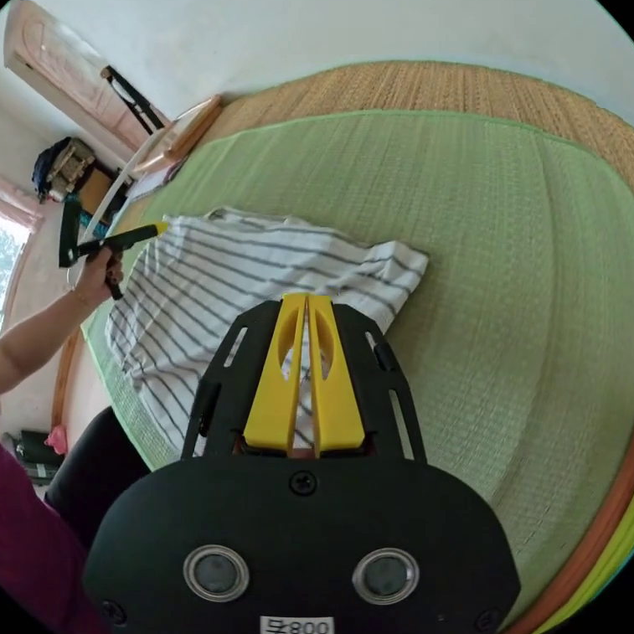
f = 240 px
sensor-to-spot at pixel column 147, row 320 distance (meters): 0.376
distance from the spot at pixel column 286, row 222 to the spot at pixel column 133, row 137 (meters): 2.077
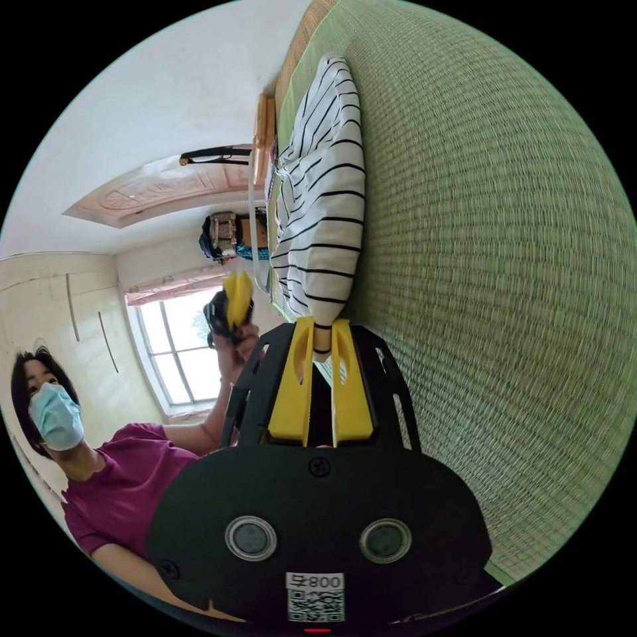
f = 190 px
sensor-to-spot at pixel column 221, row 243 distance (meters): 2.042
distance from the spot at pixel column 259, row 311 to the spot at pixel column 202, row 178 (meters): 2.375
